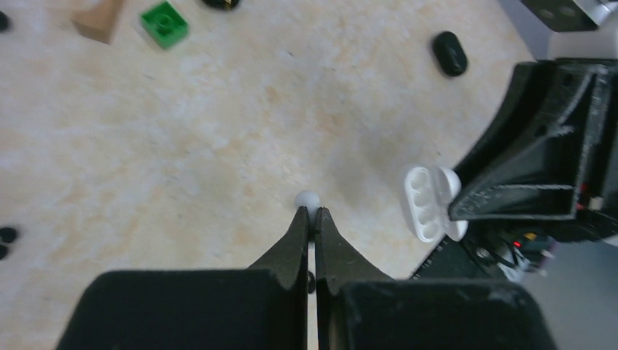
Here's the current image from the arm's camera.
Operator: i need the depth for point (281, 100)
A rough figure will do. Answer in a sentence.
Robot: Relative to the camera, point (281, 100) sits at a depth of 361mm.
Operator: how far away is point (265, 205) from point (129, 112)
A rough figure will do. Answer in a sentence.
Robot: From point (129, 112) to point (265, 205) it is 162mm.
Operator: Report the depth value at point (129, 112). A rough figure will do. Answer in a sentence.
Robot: Looking through the camera, point (129, 112) is about 304mm away.
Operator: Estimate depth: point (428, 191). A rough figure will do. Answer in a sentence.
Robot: Point (428, 191) appears at a camera distance of 240mm.
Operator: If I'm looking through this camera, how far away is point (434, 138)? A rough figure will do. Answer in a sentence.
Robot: In camera coordinates, point (434, 138) has a depth of 434mm.
